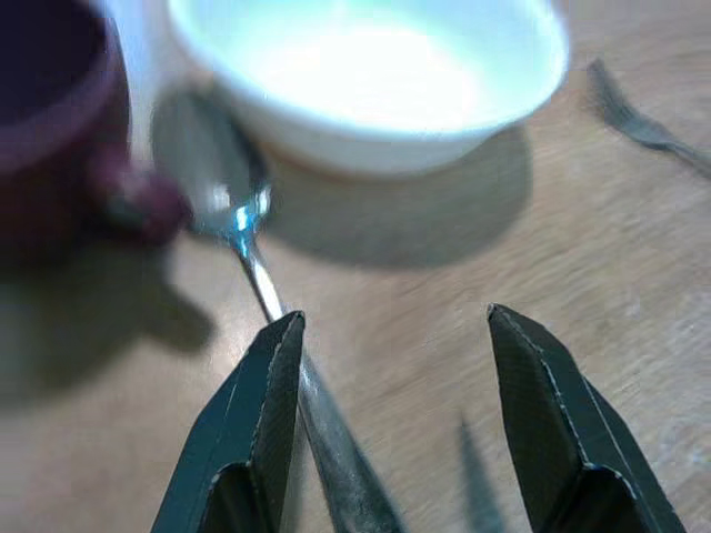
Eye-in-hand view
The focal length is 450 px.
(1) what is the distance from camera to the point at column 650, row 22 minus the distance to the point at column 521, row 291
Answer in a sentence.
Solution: The point at column 650, row 22 is more remote from the camera than the point at column 521, row 291 by 126 mm.
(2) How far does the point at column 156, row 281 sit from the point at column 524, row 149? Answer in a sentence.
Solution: Measured point to point, the point at column 524, row 149 and the point at column 156, row 281 are 163 mm apart.
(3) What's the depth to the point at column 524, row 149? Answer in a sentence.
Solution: The z-distance from the camera to the point at column 524, row 149 is 204 mm.
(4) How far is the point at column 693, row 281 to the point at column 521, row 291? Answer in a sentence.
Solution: Between the point at column 693, row 281 and the point at column 521, row 291, the distance is 74 mm.
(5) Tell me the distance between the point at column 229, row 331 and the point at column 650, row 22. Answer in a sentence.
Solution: Going straight from the point at column 229, row 331 to the point at column 650, row 22 covers 323 mm.
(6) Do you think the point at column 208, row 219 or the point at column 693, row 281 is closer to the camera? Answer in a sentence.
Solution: Of the two, the point at column 208, row 219 and the point at column 693, row 281, the one nearest the camera is the point at column 208, row 219.
